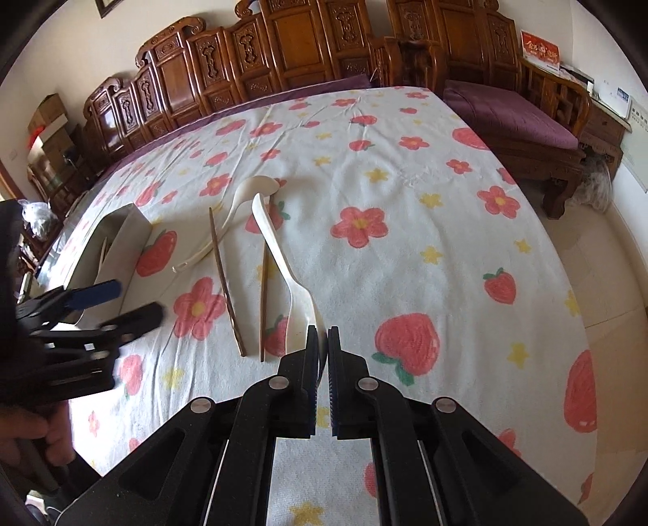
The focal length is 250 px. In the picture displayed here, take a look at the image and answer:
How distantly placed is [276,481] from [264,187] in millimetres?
296

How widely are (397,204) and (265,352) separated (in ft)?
0.632

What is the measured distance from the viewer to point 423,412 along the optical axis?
0.068 meters

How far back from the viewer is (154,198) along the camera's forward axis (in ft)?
1.269

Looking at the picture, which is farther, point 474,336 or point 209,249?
point 209,249

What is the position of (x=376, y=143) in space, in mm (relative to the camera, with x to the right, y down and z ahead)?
(79, -189, 323)

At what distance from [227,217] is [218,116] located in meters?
1.034

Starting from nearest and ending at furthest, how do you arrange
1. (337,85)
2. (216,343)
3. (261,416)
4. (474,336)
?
(261,416)
(474,336)
(216,343)
(337,85)

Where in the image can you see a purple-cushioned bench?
(513, 117)

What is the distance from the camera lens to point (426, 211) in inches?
9.27

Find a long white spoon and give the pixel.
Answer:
(276, 249)

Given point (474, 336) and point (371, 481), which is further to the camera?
point (474, 336)

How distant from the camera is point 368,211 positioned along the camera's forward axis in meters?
0.249

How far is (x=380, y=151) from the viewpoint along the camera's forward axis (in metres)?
0.309

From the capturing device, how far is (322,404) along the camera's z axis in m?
0.158

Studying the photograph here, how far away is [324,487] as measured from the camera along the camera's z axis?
12.3 cm

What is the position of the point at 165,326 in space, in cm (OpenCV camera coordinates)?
(-16.4, 5.6, 21.9)

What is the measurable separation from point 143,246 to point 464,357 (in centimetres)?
41.2

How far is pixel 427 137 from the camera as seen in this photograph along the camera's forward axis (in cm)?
31.6
